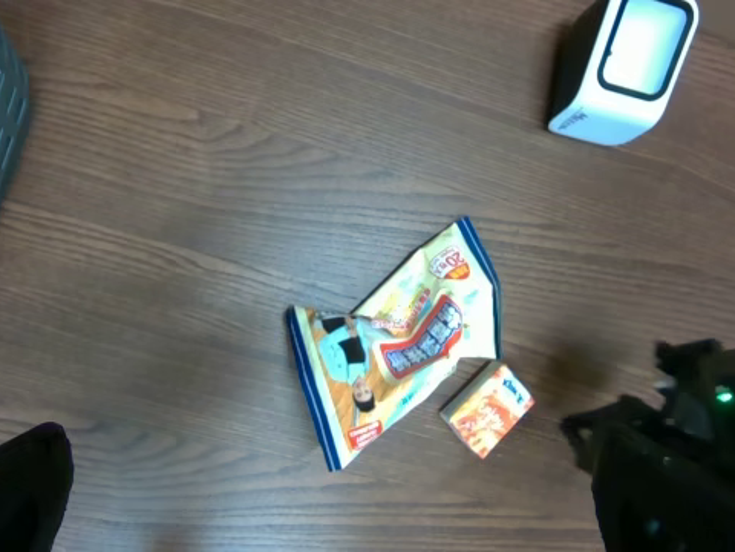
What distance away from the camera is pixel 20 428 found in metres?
0.389

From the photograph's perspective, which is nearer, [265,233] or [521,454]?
[265,233]

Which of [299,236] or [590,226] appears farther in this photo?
[590,226]

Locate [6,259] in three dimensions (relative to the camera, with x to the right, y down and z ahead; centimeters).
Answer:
(-30.3, -1.4, 39.1)

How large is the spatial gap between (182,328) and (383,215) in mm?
211

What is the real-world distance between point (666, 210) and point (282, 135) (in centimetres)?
41.3

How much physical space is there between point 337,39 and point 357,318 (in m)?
0.265

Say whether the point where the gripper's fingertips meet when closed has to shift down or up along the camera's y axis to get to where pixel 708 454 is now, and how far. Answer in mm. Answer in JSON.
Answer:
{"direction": "down", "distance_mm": 78}

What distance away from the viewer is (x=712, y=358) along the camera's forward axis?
328 millimetres

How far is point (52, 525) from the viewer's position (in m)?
0.086

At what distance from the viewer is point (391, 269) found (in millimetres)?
475

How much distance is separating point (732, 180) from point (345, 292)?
17.81 inches

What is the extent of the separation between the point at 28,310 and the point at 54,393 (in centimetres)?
7.3

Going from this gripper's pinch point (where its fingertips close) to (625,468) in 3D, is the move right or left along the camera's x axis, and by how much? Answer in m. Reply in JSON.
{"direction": "right", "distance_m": 0.051}

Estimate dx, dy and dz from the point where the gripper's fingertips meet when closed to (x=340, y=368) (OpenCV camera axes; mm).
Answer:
(-14, 41, 309)

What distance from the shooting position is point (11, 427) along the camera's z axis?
0.387m

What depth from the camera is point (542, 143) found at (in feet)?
1.709

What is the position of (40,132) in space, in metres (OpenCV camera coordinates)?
(-0.280, -0.123, 0.401)

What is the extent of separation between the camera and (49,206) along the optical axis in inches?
15.79

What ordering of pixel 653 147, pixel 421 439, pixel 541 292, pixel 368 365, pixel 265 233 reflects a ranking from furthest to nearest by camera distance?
1. pixel 653 147
2. pixel 541 292
3. pixel 421 439
4. pixel 265 233
5. pixel 368 365

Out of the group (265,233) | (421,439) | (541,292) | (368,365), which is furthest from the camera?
(541,292)

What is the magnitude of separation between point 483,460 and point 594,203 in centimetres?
28.5

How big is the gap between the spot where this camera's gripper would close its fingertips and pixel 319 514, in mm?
401

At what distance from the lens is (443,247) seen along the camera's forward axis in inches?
18.44

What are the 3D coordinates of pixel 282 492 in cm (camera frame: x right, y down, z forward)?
(-7.7, 19.5, 44.2)

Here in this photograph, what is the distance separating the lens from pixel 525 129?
517 millimetres

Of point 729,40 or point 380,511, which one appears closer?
point 380,511
